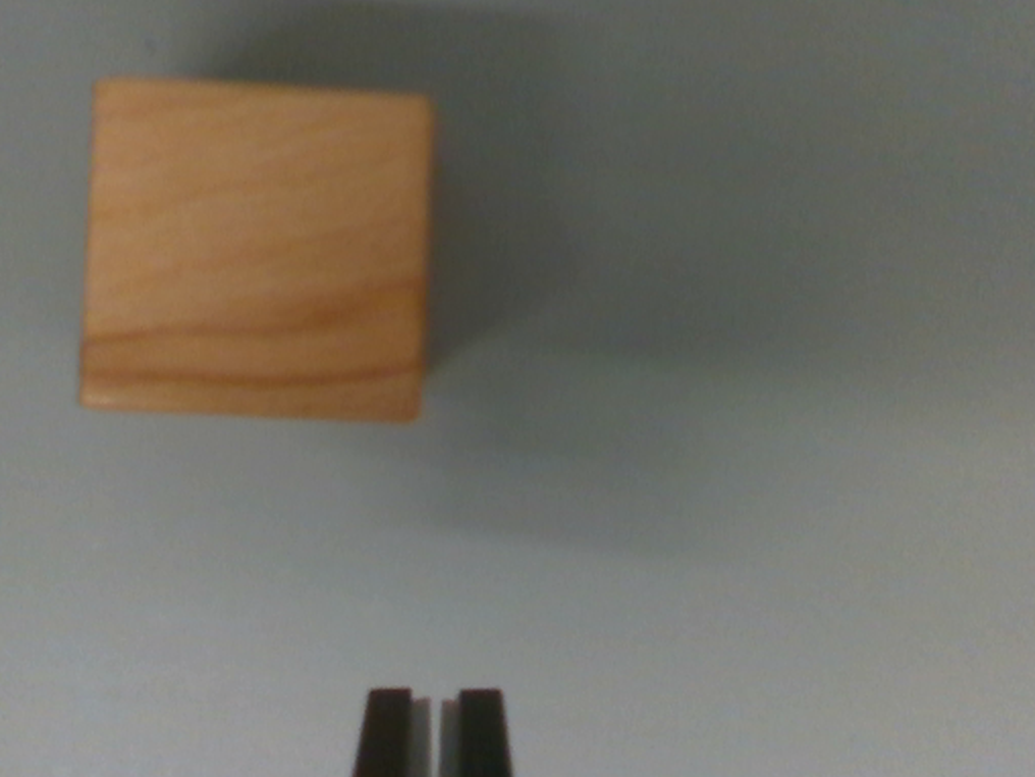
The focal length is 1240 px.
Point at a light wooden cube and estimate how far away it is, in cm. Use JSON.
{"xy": [259, 239], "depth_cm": 16.3}
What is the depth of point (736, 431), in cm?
20.8
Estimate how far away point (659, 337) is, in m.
0.207
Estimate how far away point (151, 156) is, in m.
0.163
